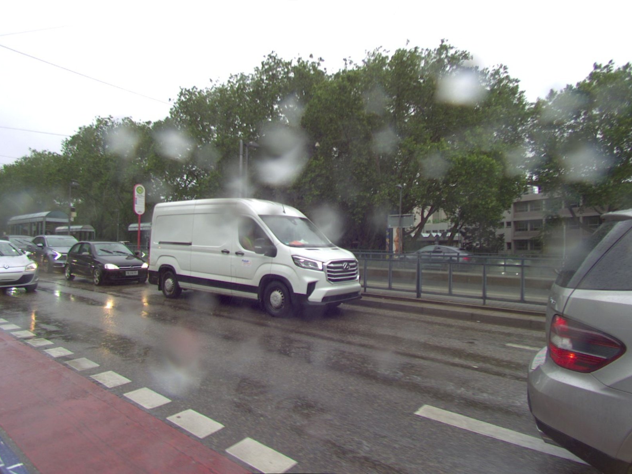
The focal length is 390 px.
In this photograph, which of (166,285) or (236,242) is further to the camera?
(166,285)

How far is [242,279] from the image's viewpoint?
8113mm

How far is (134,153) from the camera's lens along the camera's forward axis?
56.1m

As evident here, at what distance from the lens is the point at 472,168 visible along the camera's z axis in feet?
102

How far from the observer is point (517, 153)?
116ft

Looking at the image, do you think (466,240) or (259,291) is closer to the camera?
(259,291)

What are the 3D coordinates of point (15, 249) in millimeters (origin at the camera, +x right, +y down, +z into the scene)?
(-8935, 350, 11263)

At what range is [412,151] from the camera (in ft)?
111

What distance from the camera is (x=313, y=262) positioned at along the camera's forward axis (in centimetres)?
734

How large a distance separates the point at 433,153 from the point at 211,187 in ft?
74.9

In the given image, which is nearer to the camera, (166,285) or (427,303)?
(427,303)

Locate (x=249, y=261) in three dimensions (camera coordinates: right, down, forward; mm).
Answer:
(-1373, 490, 7975)

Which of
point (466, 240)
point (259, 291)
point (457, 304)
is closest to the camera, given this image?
point (259, 291)

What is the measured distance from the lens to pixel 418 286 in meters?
11.0

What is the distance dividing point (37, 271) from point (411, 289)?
9812 millimetres

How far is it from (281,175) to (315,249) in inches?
1367

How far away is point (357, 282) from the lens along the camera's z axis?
325 inches

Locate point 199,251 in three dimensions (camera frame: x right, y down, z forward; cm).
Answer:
(-272, 33, 902)

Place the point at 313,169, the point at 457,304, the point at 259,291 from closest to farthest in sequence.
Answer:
the point at 259,291, the point at 457,304, the point at 313,169

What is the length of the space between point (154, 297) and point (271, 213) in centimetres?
398

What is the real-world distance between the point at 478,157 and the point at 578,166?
18.1m

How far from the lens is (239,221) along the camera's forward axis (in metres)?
8.43

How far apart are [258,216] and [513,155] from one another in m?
32.0
